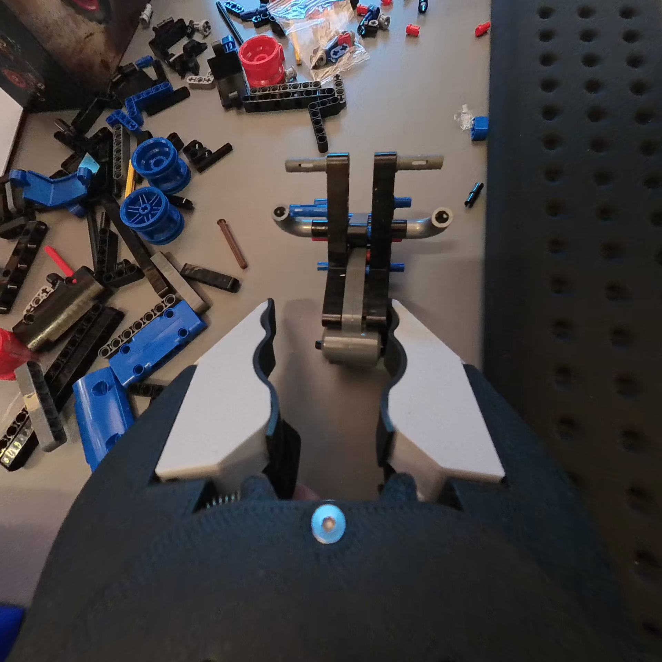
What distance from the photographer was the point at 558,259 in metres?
0.14

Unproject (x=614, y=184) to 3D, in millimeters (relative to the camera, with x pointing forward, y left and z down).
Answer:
(142, -145, -75)

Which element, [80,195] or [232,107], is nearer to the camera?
[80,195]

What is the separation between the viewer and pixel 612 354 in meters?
0.12

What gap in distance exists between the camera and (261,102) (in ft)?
0.67

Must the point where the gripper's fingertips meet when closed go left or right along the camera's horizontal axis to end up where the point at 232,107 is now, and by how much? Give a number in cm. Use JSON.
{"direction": "left", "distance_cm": 7.7}

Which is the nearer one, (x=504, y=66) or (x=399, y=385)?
(x=399, y=385)

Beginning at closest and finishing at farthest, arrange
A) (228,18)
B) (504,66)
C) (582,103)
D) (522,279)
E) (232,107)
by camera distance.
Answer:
(522,279)
(582,103)
(504,66)
(232,107)
(228,18)

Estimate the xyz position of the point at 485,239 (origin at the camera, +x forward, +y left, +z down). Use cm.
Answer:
(16.3, -9.1, -5.4)

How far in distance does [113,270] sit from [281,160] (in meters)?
0.14

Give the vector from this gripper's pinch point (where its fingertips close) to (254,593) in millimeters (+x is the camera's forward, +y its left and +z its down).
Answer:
(-110, 12, 55)

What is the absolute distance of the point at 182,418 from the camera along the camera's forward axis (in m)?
0.07

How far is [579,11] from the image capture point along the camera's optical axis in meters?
0.18

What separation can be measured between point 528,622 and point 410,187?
195 millimetres

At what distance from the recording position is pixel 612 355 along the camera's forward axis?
12.1 cm

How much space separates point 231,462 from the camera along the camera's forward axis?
2.50 inches

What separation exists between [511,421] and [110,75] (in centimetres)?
37.9

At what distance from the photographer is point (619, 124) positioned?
151 mm

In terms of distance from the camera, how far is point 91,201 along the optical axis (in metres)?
0.20

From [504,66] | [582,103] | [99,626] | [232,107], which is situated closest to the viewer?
[99,626]

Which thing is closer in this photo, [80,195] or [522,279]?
[522,279]

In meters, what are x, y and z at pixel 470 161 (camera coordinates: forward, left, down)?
(0.179, -0.090, -0.110)

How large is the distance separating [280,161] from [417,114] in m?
0.10

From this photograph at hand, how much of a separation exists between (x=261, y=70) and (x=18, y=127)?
0.707ft

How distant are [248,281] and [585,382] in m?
0.18

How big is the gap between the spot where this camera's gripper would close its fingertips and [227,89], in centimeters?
20.5

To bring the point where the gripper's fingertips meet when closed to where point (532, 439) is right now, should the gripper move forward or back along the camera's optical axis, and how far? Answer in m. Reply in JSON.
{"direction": "back", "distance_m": 0.084}
